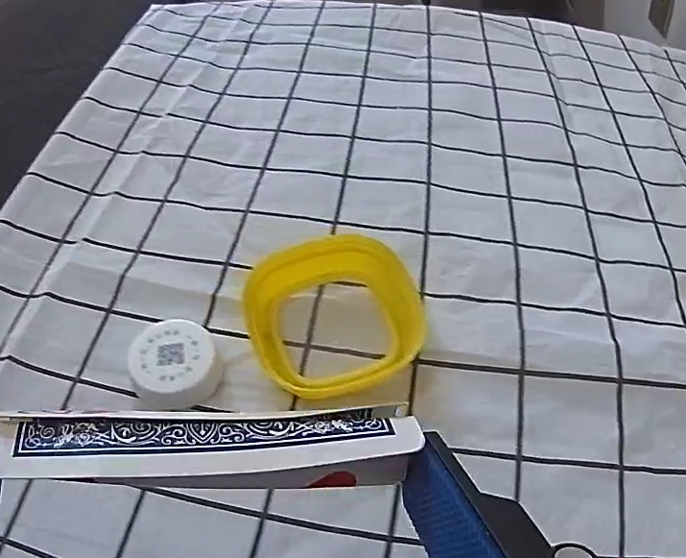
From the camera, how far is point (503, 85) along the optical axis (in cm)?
40.3

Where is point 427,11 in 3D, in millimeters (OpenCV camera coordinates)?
(83, -229, 474)

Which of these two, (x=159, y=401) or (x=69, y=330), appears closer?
(x=159, y=401)

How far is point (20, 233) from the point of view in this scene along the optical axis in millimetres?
283

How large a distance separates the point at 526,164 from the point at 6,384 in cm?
30.8

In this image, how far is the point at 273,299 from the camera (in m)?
0.259

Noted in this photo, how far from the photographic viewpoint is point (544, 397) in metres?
0.239

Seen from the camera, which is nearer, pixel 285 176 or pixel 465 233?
pixel 465 233

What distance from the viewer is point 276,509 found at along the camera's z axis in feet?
0.672

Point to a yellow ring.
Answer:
(331, 316)

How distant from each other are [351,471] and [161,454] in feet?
0.120

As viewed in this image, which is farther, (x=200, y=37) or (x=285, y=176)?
(x=200, y=37)

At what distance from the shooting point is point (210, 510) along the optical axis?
203 millimetres

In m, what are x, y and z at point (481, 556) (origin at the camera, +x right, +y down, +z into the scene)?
(0.023, 0.042, 0.083)

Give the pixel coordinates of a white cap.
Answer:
[176,364]

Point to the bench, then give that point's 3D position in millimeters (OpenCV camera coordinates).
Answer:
[537, 177], at (118, -59, 335)

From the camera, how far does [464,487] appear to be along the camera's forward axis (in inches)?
3.79

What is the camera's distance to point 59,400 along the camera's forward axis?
0.226 m

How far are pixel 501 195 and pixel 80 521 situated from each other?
266mm

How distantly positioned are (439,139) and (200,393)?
21.7 centimetres

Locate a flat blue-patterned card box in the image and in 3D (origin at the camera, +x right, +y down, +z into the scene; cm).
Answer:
(201, 450), at (-2.5, 3.2, 10.5)
